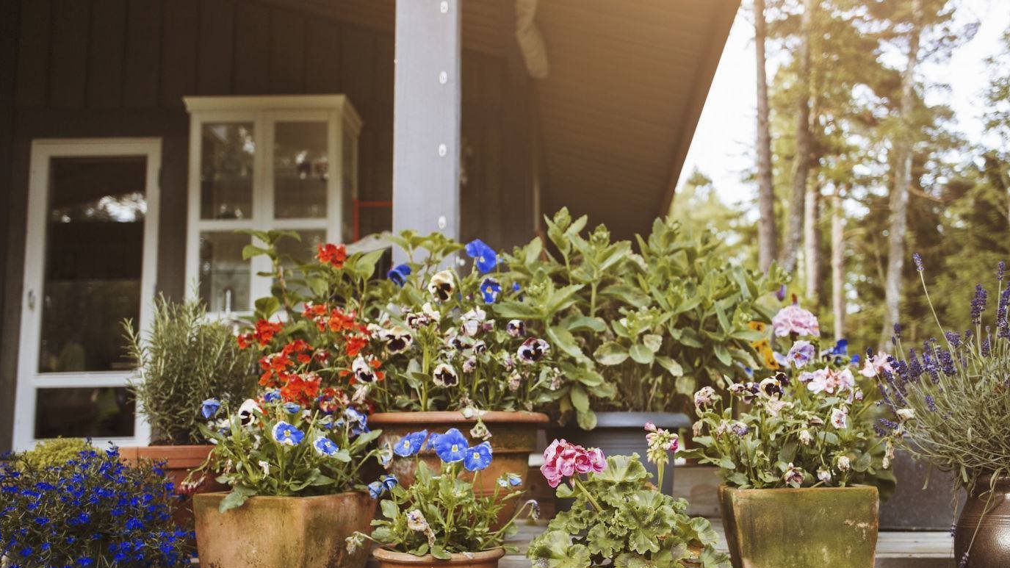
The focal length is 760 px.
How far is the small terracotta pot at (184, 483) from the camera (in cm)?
185.5
